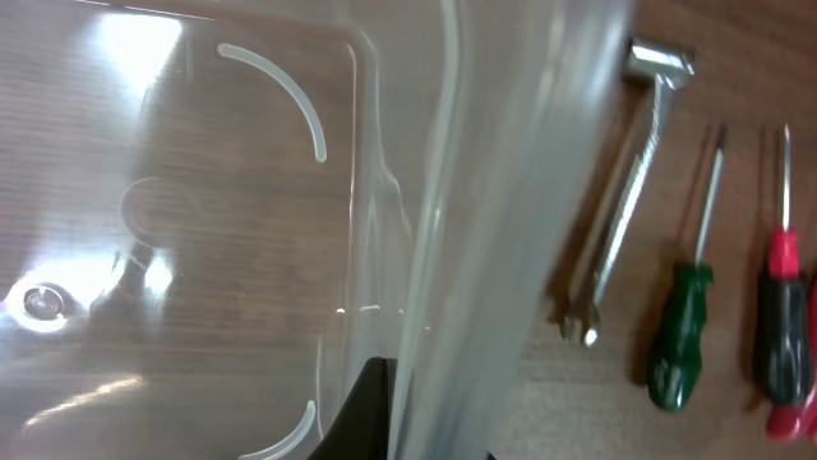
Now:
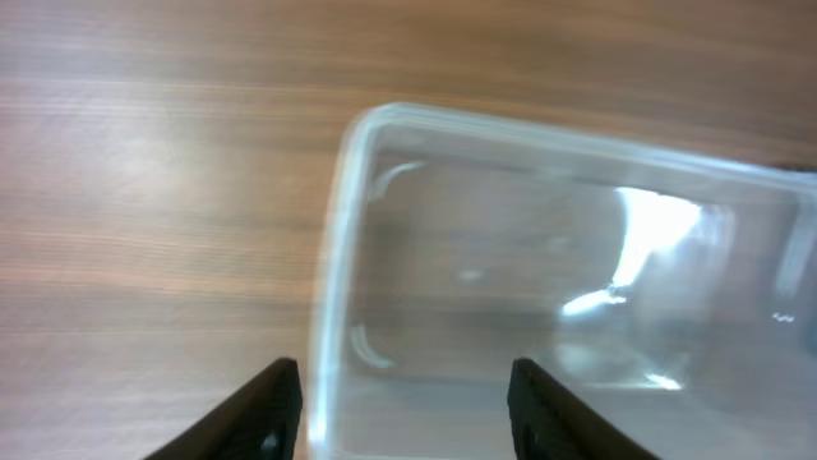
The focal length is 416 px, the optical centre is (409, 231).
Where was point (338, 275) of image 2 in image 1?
out of view
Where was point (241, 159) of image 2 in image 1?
out of view
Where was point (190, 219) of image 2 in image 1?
out of view
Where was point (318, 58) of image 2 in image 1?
out of view
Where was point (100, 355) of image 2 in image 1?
out of view
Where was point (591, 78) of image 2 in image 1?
out of view
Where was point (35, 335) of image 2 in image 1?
out of view
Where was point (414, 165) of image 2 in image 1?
out of view
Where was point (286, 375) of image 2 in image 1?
on the gripper
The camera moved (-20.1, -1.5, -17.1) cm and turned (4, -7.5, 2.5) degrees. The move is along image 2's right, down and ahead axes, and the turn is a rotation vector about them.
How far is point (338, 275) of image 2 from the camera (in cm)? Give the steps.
Same point in image 1: out of view, so can't triangulate
Estimated depth ≈ 28.8 cm
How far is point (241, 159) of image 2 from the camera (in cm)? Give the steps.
Same point in image 1: out of view, so can't triangulate
Estimated depth ≈ 27.0 cm
